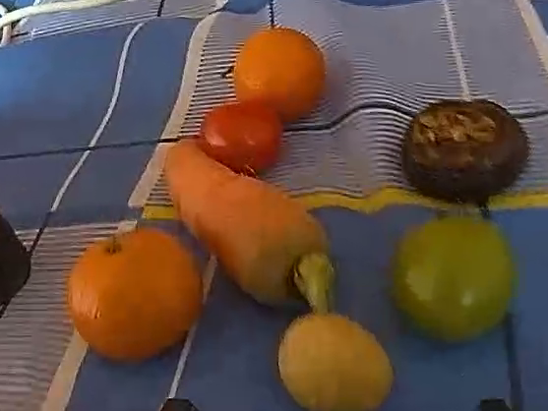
> If someone said the green fruit at (453, 275) is to the right of the carrot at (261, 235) in this photo, would they be right?
yes
> Someone named the side of the carrot that the green fruit at (453, 275) is on and got it wrong. Which side did they name, right or left?
left
> If this photo were printed mirror-reversed across a two-page spread, which page would the dark round fruit at (463, 151) be on, right or left?
left
